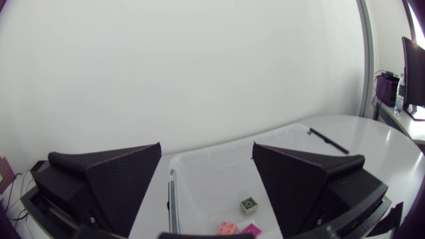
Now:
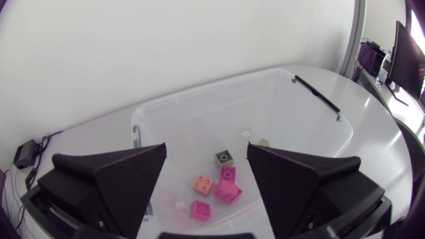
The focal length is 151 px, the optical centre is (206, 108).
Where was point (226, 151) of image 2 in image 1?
[250, 198]
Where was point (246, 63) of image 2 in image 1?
[270, 120]
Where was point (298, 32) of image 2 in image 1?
[317, 84]
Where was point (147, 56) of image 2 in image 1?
[181, 113]
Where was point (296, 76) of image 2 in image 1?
[311, 129]
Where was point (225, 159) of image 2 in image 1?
[250, 205]
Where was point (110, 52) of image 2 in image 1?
[147, 105]
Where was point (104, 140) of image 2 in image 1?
hidden
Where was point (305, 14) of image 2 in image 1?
[321, 64]
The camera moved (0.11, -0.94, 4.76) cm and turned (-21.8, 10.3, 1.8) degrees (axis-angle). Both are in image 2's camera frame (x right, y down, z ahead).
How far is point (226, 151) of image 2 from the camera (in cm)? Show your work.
In image 1: (250, 198)
Lens distortion: too large to triangulate
Depth ≈ 31.5 cm
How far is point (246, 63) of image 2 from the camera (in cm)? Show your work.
In image 1: (270, 120)
Lens distortion: too large to triangulate
Depth ≈ 58.7 cm
